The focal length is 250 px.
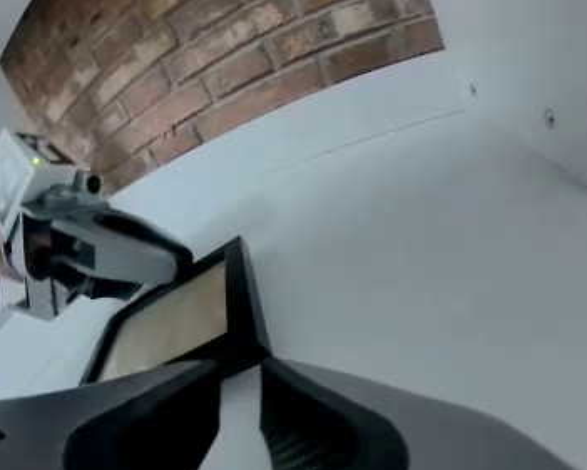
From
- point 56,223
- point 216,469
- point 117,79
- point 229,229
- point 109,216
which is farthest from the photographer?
point 117,79

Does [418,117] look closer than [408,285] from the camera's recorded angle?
No

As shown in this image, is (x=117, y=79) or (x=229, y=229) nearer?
(x=229, y=229)

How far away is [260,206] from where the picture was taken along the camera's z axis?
1.034 ft

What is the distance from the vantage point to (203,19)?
1.051 feet

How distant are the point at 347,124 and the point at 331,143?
3.2cm

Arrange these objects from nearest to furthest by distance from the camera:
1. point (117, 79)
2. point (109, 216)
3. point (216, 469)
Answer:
1. point (216, 469)
2. point (109, 216)
3. point (117, 79)

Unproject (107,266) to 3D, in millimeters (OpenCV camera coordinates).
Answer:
(-135, 24, 153)

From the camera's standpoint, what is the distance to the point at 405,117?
317mm

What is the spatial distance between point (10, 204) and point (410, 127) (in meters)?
0.433

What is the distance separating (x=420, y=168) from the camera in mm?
241

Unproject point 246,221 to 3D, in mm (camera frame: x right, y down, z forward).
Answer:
(-56, -16, 302)

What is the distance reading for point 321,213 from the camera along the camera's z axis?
254 mm

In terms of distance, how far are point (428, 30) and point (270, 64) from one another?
0.838 feet

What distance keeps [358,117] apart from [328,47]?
13.7 cm

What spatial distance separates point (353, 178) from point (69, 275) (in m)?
0.303

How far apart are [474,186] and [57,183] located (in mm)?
344

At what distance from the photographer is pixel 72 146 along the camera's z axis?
461 mm

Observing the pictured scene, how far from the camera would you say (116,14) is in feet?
0.978

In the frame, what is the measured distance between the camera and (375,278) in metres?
0.168

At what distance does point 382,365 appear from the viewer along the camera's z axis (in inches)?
4.85

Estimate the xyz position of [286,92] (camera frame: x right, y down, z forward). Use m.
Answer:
(-0.004, -0.236, 0.392)

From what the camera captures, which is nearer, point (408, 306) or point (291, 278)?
point (408, 306)
